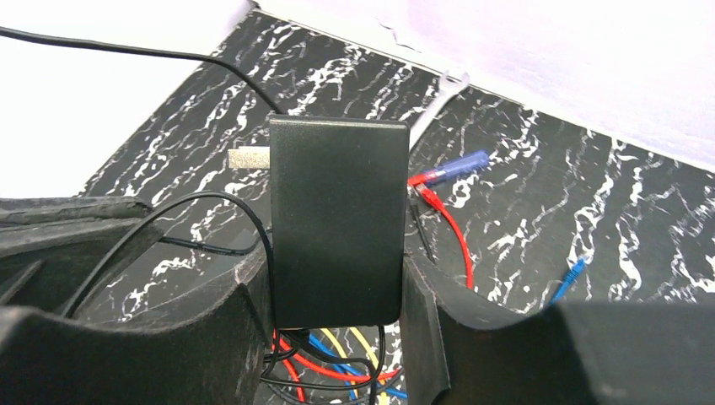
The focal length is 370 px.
Let me know the depth of the switch.
117 millimetres
Ranking the short silver plug and the blue-and-red connector by distance from the camera, which comes out farther?
the blue-and-red connector
Determine the physical width of the switch.
43 millimetres
How far is the switch seen at (337, 211) from the wrench seen at (446, 91)?
521 millimetres
How much is the distance from the short silver plug seen at (250, 159) to the blue-and-red connector seen at (455, 164)?
429 millimetres
